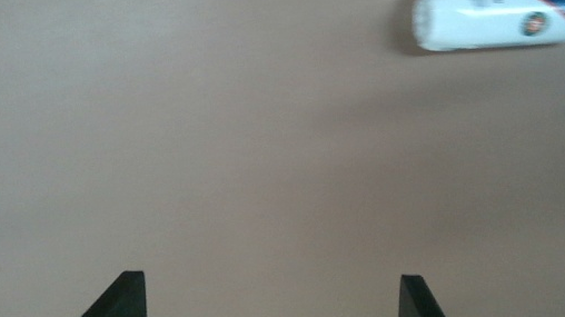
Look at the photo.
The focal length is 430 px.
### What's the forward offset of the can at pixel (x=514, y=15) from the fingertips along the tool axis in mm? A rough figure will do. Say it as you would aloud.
Three hundred thirty millimetres.

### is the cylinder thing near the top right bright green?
no, it's mostly white or pale blue, with a dark round mark on it.

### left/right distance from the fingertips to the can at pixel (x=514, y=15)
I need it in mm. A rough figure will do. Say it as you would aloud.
Right: two hundred forty-eight millimetres.

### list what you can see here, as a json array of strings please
["pale cylindrical object", "plain brownish-grey surface", "two dark gripper fingertips"]

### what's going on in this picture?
a blurry view of a plain brownish-grey surface with a pale cylindrical object at the top right and two dark gripper tips at the bottom edge.

